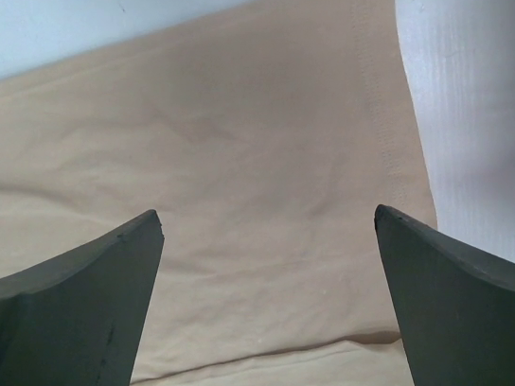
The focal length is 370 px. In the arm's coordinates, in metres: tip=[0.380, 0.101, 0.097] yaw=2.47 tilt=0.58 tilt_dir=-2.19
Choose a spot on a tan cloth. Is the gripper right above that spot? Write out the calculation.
Tan cloth: pixel (257, 122)
Going straight down, the gripper lands at: (274, 161)
Gap right in the picture ~ -0.011 m
Gap up in the picture ~ 0.025 m
Picture right, in the arm's axes = (cos(yaw), sin(yaw)) = (cos(2.47), sin(2.47)) = (-0.783, 0.622)
Picture up, in the arm's axes = (-sin(yaw), cos(yaw)) = (-0.622, -0.783)
Move = gap right * picture right + gap up * picture up = -0.011 * (-0.783, 0.622) + 0.025 * (-0.622, -0.783) = (-0.007, -0.026) m
New position = tip + move = (0.380, 0.101) + (-0.007, -0.026) = (0.373, 0.075) m
Distance to move = sqrt((-0.007)**2 + (-0.026)**2) = 0.027 m
Lined up (within 0.02 m)? 0.027 >= 0.02, so no
